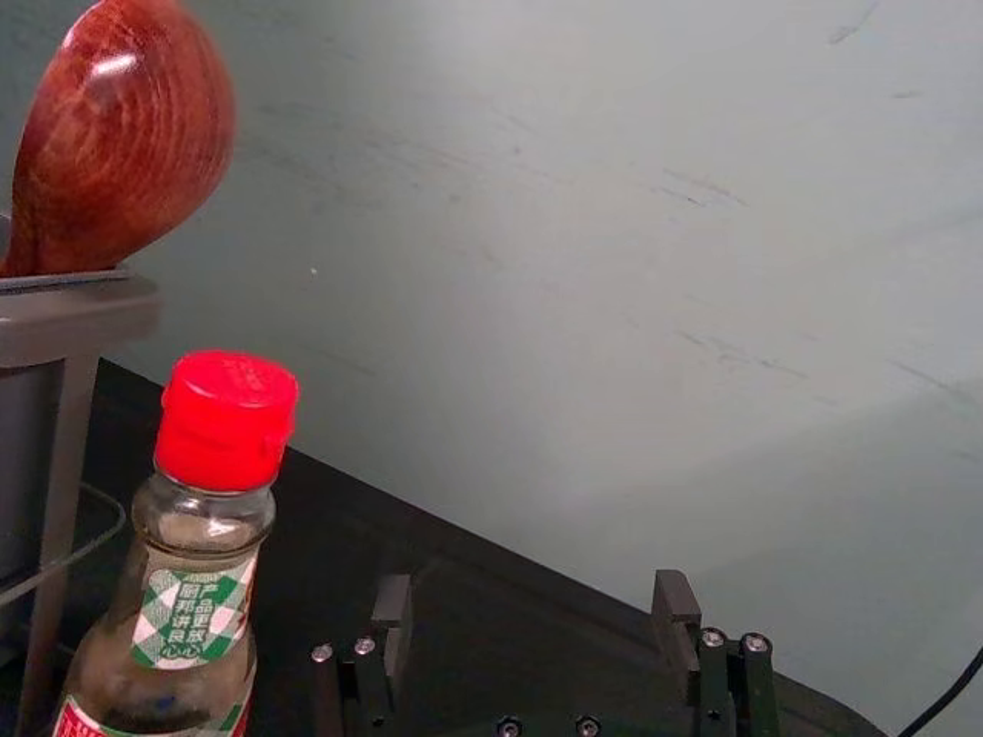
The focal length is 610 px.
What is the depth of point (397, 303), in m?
0.705
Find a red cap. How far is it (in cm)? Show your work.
Position in the image: (226, 426)
Opposite edges: (215, 489), (237, 353)
Apparent size = sqrt((237 - 215)**2 + (489 - 353)**2) = 138 px
Physical size ~ 3.4 cm
Distance = focal length * physical size / apparent size = 610 * 3.4 / 138 = 15.0 cm
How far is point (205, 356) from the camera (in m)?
0.151
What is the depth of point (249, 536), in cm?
16.0
